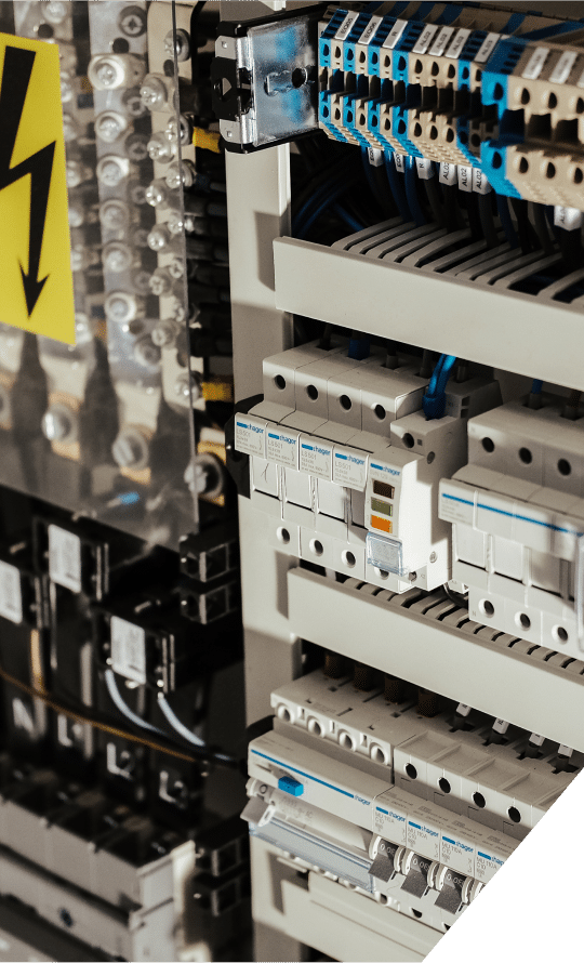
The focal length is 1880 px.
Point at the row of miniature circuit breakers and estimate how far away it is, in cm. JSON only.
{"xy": [393, 796], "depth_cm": 72.8}
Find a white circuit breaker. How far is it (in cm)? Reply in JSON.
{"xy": [357, 461], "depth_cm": 68.0}
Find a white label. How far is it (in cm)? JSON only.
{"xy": [128, 649], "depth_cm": 85.3}
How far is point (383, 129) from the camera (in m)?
0.657
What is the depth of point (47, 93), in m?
0.780
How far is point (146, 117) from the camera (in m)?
0.758
